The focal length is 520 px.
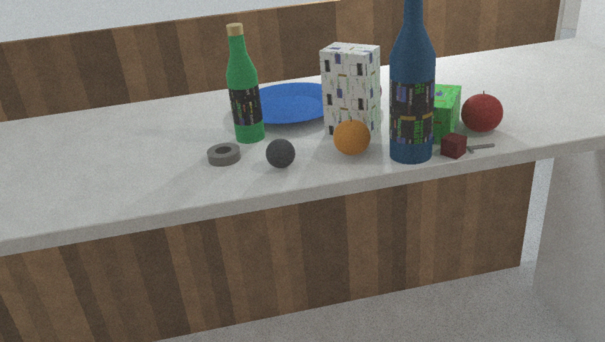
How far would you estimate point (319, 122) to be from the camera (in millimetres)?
1104

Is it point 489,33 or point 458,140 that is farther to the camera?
point 489,33

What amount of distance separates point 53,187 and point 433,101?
2.297 feet

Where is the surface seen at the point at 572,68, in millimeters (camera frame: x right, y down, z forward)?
(656, -250, 1261)

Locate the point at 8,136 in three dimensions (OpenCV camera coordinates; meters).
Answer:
(-0.672, -0.079, 1.186)

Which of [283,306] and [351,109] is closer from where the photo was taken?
[351,109]

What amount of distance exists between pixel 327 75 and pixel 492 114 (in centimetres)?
31.5

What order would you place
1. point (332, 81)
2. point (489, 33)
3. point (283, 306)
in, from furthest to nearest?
1. point (283, 306)
2. point (489, 33)
3. point (332, 81)

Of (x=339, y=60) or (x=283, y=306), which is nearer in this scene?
(x=339, y=60)

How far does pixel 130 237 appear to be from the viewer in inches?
64.57

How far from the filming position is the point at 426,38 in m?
0.826

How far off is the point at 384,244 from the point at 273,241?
40.3 centimetres

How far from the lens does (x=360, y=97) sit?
969mm

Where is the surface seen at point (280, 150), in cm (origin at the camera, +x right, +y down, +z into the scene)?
(-3.8, -3.6, 91.0)

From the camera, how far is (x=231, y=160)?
967mm

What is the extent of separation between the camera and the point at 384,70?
53.69 inches

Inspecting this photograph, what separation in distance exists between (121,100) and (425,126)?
90.3 centimetres

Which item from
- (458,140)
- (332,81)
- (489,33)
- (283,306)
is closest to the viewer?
(458,140)

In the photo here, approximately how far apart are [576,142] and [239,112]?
628 millimetres

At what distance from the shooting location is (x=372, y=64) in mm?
953

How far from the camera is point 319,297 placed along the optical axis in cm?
191.3

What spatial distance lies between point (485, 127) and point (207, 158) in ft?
1.739

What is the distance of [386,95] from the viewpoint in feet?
3.969
